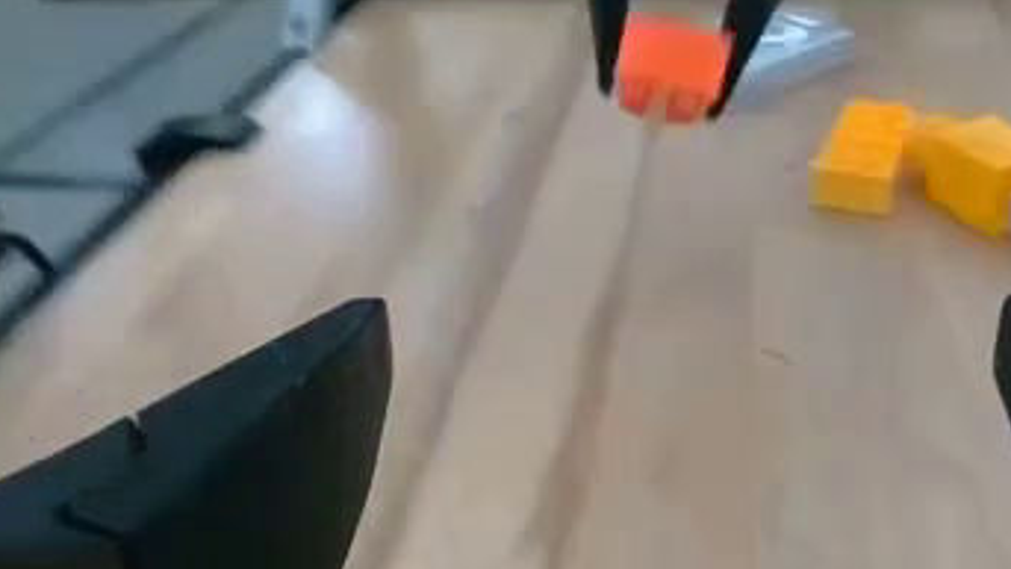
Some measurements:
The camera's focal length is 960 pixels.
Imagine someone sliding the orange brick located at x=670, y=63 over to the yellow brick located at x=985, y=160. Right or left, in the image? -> right
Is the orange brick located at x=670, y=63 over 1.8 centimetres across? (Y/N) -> Y
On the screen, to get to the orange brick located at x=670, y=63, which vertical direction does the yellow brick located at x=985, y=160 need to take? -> up
